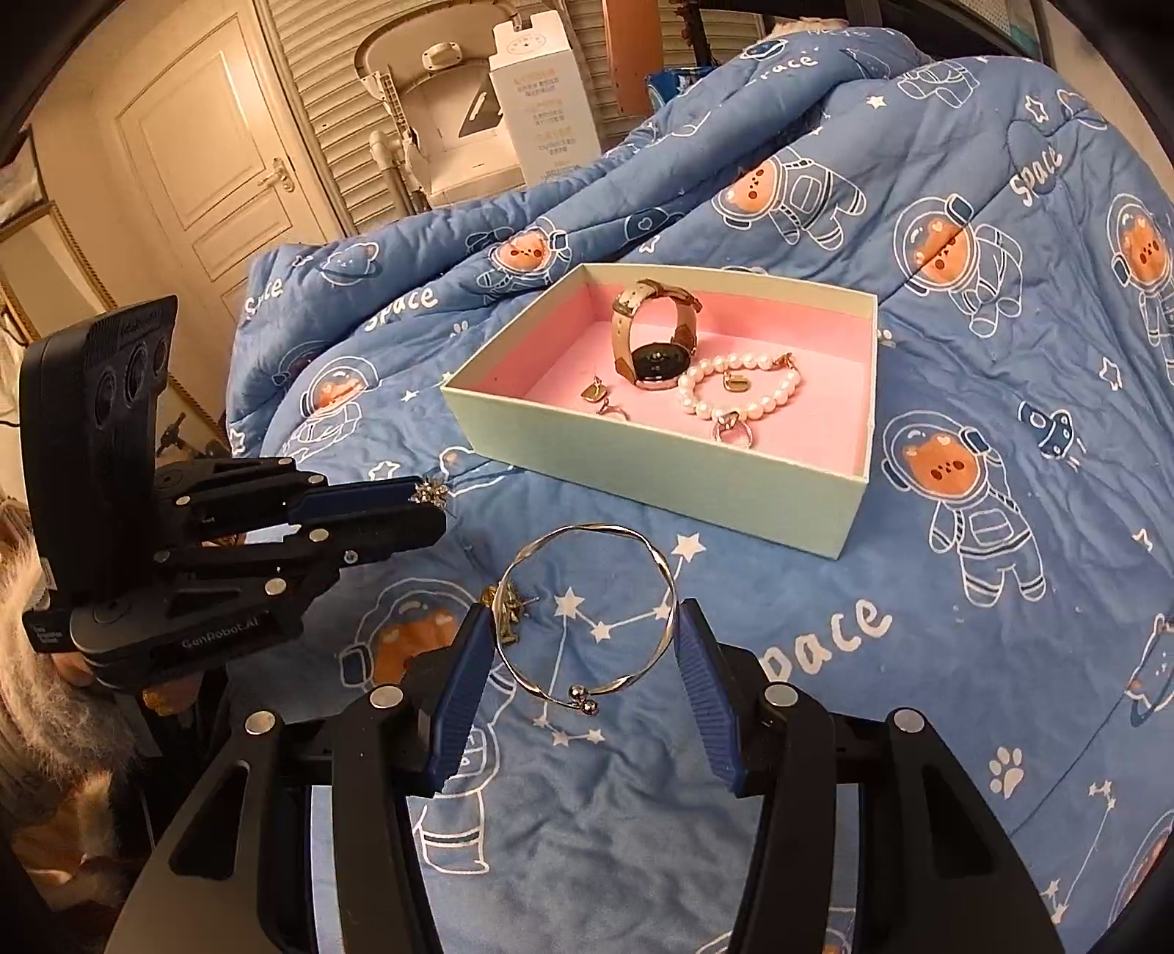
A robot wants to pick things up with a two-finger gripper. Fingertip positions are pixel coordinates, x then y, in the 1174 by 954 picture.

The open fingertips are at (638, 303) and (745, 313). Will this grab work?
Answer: No

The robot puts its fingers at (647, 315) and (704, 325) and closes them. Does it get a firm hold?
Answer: Yes

